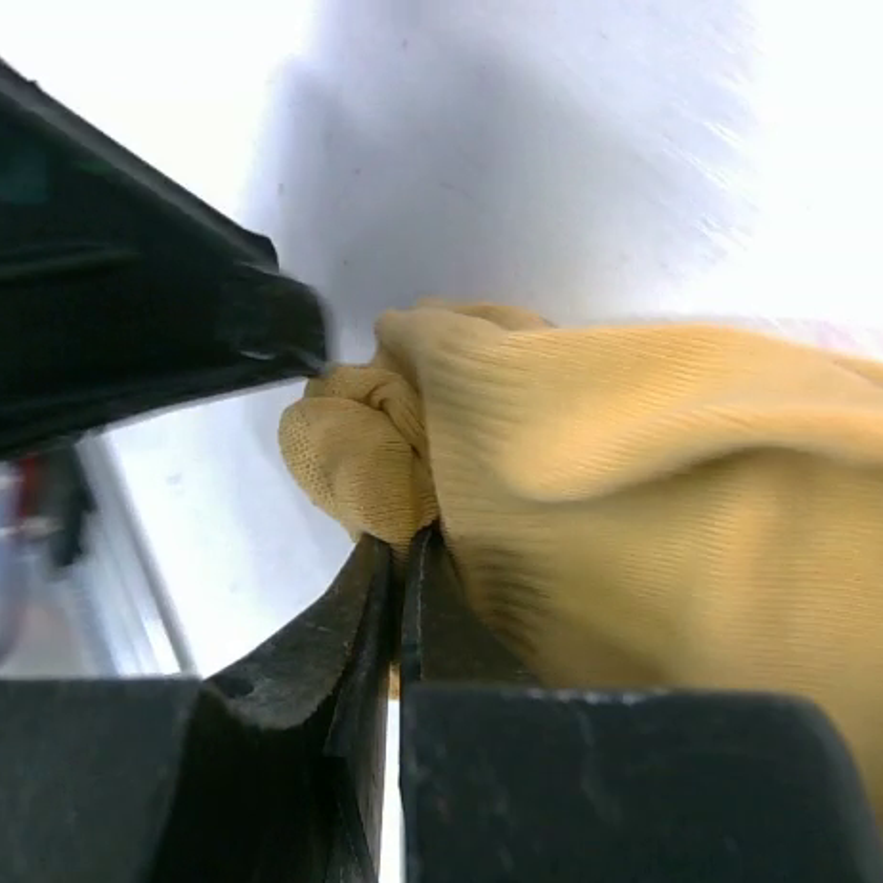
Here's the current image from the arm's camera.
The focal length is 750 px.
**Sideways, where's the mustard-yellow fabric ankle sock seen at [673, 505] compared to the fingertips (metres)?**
right by 0.039

